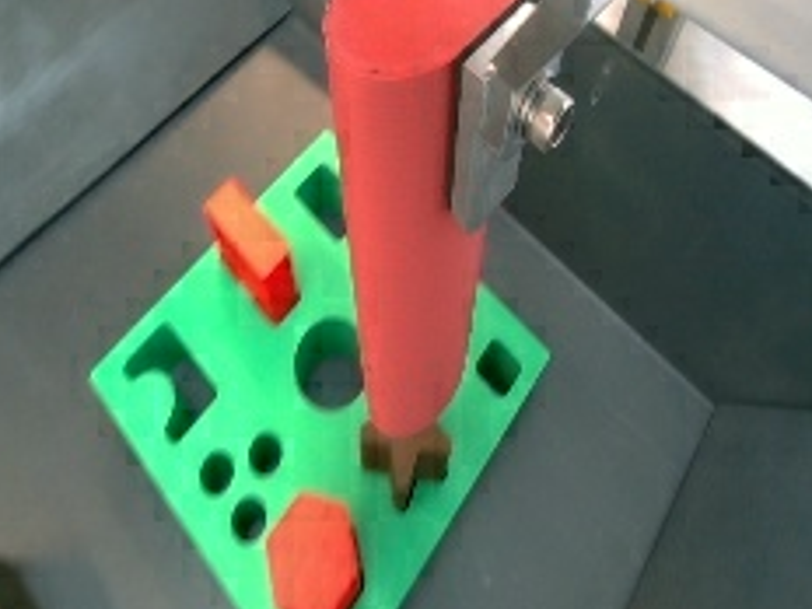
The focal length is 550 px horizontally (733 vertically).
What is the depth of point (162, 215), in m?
0.485
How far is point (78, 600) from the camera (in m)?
0.362
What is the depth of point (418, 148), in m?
0.130
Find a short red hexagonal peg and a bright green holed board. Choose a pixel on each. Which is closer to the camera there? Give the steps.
Short red hexagonal peg: pixel (313, 547), depth ≈ 28.8 cm
Bright green holed board: pixel (218, 404), depth ≈ 36.8 cm
Depths: 28.8 < 36.8
Answer: short red hexagonal peg
